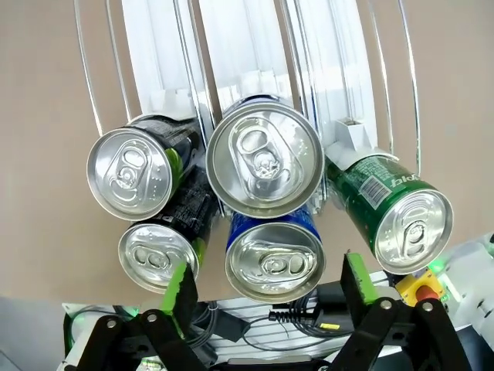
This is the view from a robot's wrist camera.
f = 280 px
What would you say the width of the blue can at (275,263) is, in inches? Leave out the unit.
1.9
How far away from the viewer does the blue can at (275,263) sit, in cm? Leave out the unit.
13.6
